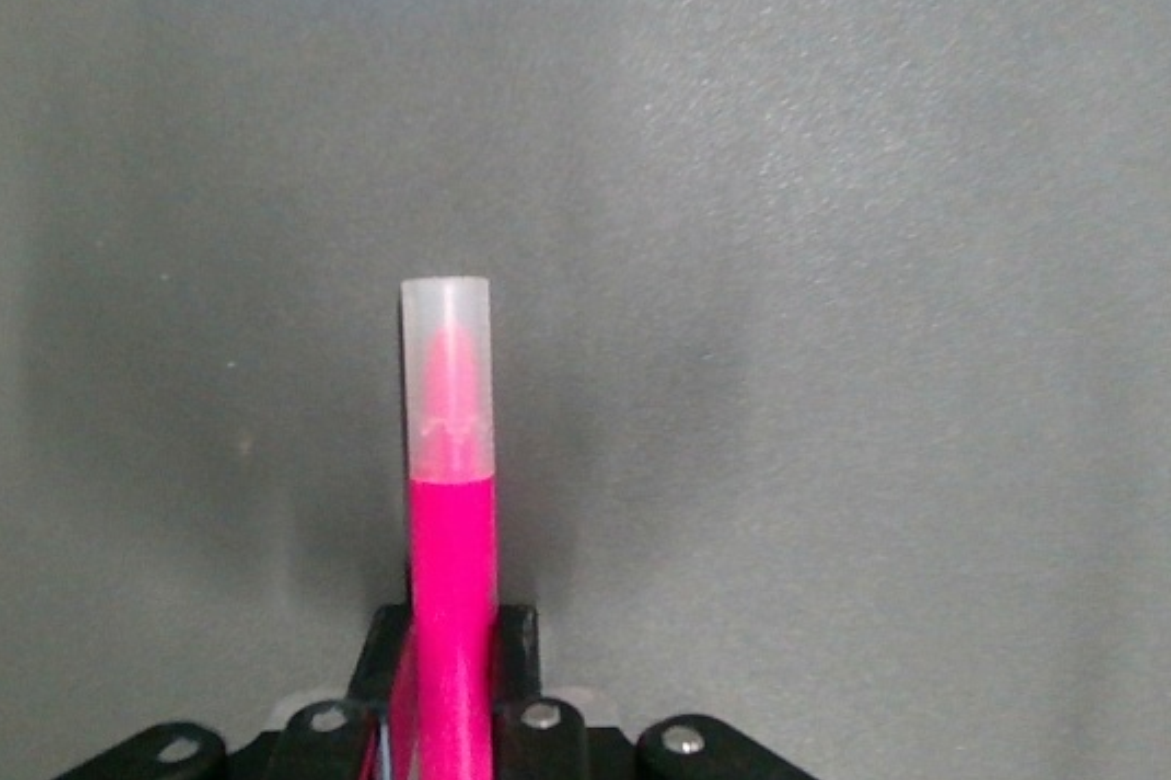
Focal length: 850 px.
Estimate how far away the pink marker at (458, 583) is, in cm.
15.4
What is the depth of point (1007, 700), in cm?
15.5
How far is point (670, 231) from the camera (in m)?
0.15
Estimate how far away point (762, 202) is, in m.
0.15
